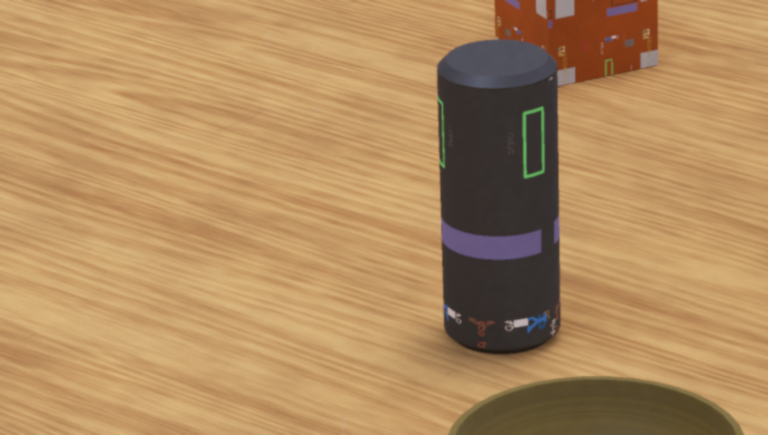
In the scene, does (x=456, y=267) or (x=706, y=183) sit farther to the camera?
(x=706, y=183)

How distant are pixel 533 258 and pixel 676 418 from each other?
0.441 feet

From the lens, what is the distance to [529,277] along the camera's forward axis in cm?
147.0

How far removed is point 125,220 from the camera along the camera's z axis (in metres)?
1.637

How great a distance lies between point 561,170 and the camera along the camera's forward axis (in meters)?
1.677

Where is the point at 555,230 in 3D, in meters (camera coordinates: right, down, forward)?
(0.076, 0.006, 1.475)

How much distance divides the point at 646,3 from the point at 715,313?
31.2 centimetres

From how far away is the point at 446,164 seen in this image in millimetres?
1460

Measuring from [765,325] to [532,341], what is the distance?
0.110m

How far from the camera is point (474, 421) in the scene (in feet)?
4.433

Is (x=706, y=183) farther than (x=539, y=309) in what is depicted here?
Yes

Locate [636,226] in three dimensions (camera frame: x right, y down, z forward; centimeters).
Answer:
(12.3, 0.4, 161.1)

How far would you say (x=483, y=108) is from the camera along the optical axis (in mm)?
1435

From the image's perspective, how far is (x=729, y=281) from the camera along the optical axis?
1550 millimetres

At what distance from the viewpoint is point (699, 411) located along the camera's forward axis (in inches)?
53.32

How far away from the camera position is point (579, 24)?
1772 millimetres

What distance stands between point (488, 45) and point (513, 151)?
0.177ft

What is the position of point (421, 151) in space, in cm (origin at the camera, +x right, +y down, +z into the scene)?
(1.9, -3.4, 170.5)

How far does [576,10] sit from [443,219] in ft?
1.055

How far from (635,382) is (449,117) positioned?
6.12 inches

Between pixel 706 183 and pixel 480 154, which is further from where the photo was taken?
pixel 706 183
